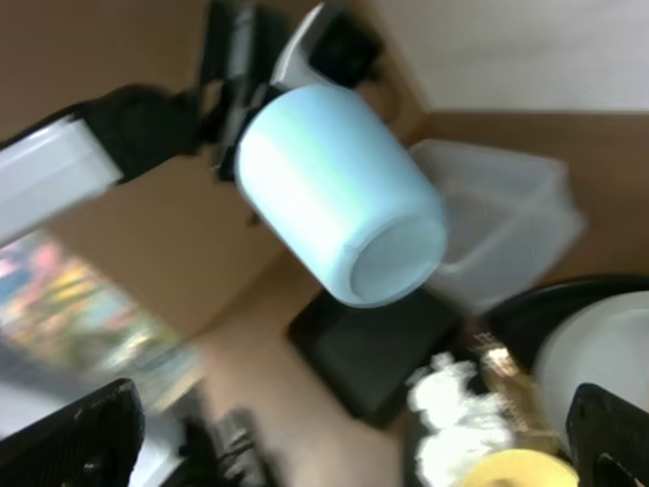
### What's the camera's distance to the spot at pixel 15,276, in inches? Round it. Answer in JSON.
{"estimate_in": 96}

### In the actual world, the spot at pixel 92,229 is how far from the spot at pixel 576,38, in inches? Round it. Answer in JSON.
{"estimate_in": 35}

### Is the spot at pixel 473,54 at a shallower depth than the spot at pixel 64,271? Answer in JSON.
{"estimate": true}

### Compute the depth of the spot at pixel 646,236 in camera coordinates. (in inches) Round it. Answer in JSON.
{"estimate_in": 19}

